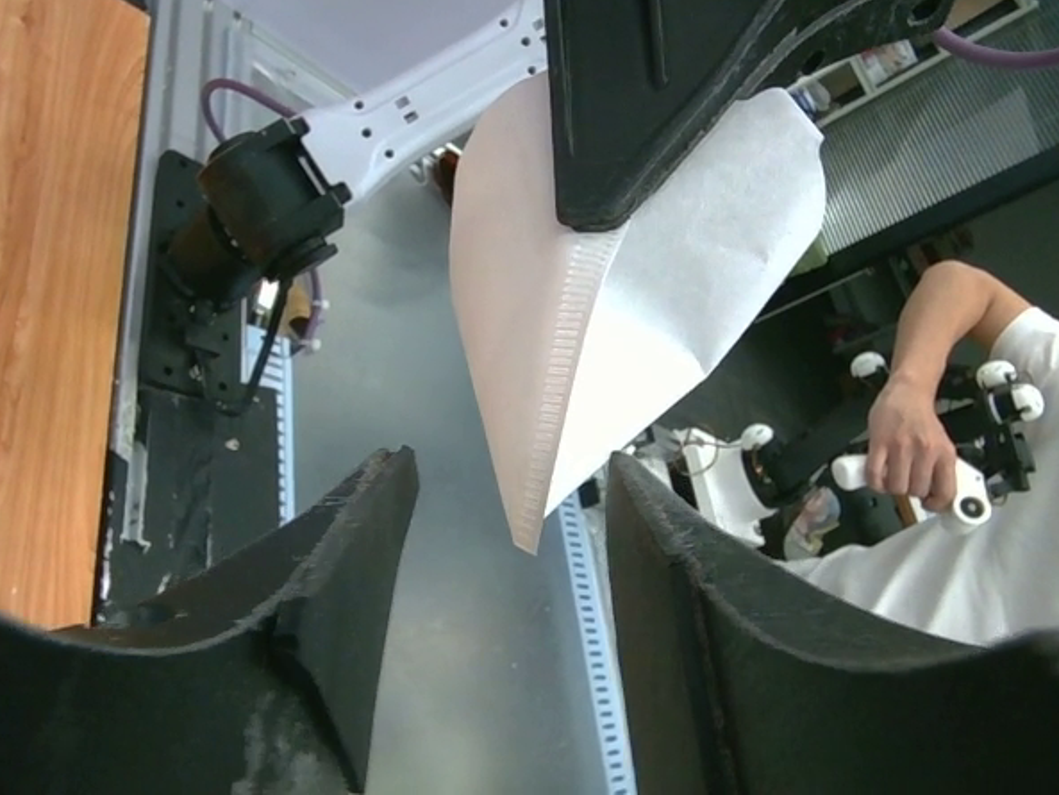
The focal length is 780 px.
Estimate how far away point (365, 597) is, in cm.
11.0
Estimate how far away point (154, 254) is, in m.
0.54
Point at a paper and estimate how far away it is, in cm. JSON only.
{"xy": [602, 313], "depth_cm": 16.0}
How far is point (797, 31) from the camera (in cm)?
17.2
